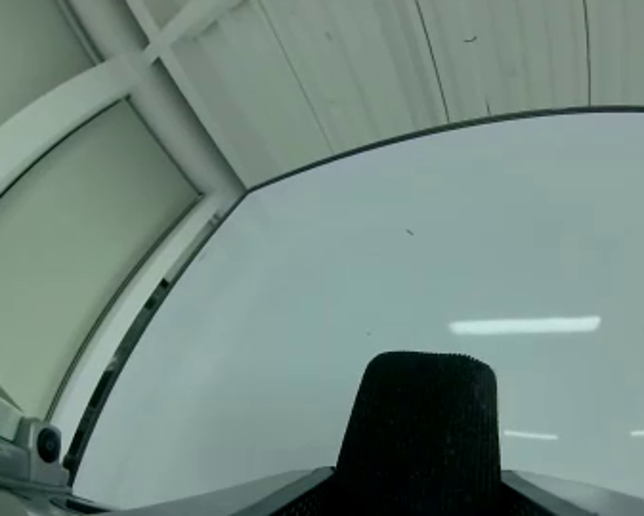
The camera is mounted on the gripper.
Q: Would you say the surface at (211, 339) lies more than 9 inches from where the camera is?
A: Yep
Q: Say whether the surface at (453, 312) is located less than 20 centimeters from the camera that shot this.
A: Yep
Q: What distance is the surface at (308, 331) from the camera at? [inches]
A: Looks like 8.6 inches.
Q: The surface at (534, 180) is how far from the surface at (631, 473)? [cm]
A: Estimated: 24.8 centimeters.
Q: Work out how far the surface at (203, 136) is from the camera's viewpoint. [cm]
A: Somewhere near 148.9 centimeters.
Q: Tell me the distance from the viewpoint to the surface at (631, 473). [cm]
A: 4.8 centimeters, roughly.
